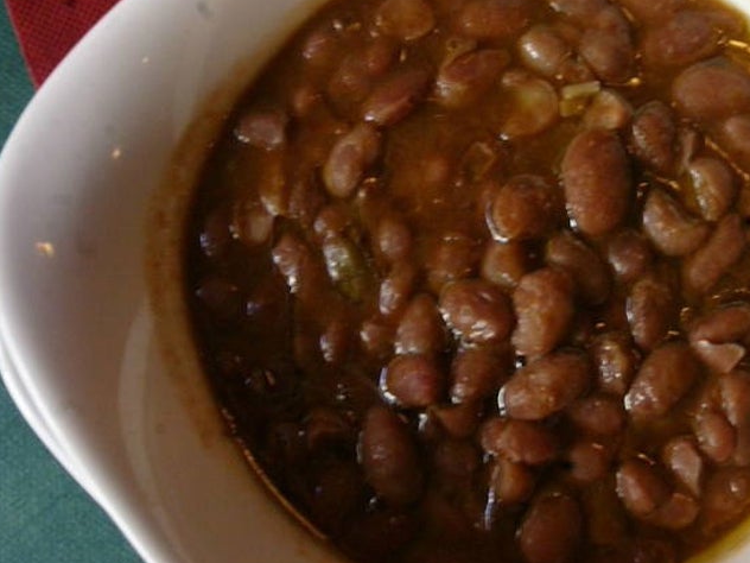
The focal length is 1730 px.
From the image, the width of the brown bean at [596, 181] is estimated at 12 millimeters.
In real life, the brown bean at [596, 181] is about 19 millimeters long.
